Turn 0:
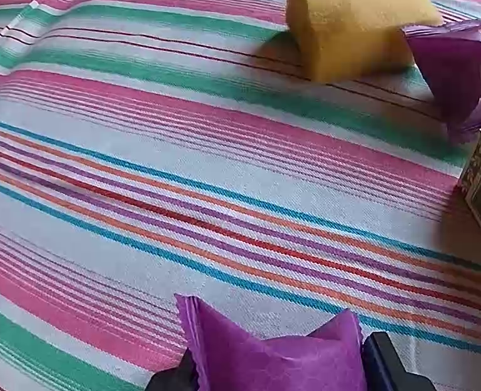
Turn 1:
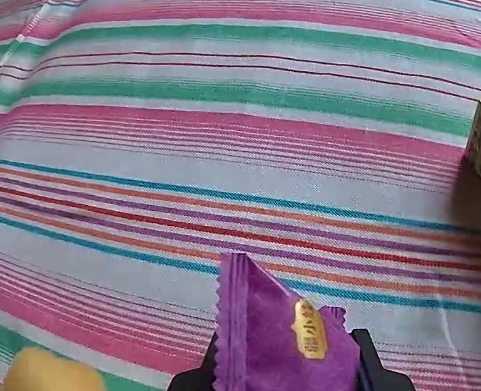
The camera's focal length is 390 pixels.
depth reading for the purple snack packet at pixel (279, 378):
3.1 inches
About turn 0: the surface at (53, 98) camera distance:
7.1 inches
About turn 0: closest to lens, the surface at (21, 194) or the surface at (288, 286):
The surface at (288, 286)
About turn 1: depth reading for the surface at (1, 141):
7.8 inches
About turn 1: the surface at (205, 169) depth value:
6.3 inches
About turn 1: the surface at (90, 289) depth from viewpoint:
5.6 inches
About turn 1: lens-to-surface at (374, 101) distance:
6.3 inches
